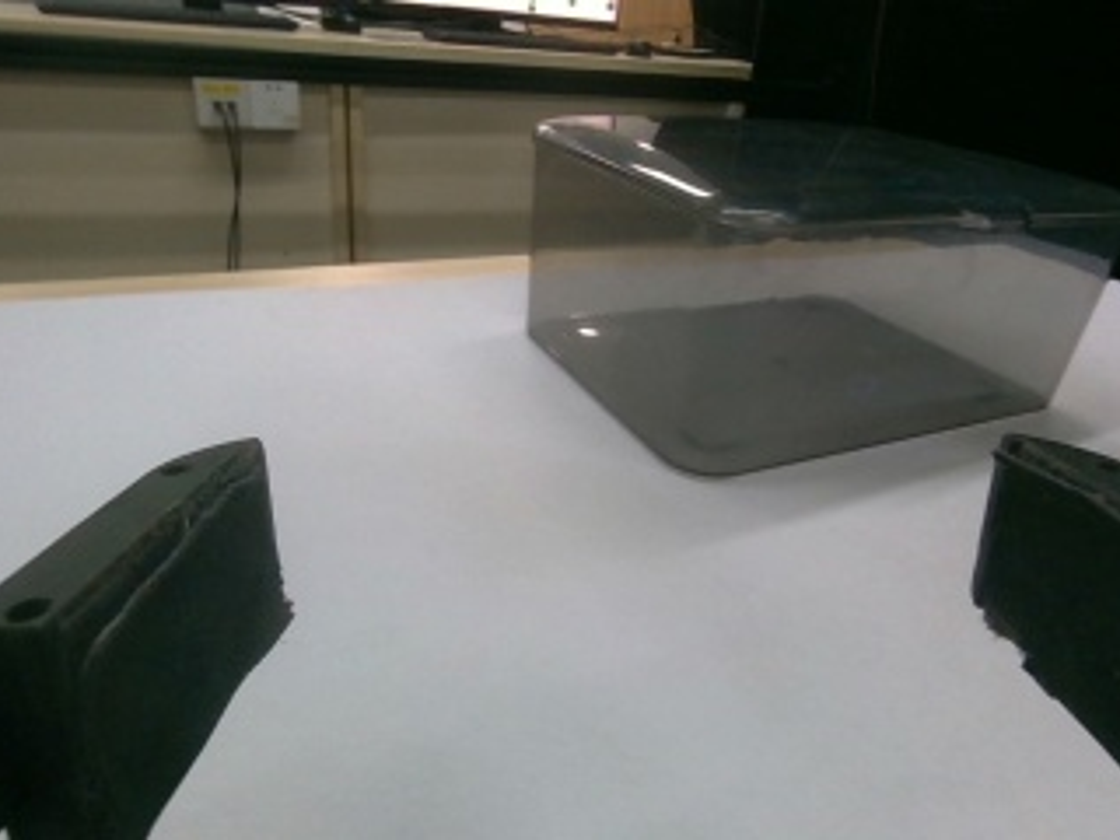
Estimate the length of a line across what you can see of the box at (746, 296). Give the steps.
Physical size ≈ 25.4 cm
Opposite edges: (529, 290), (1095, 307)
Size in the image = √((1095 − 529)² + (307 − 290)²) = 566 px
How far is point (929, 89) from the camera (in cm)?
141.5
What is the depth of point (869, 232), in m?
0.257
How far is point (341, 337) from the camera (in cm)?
37.0
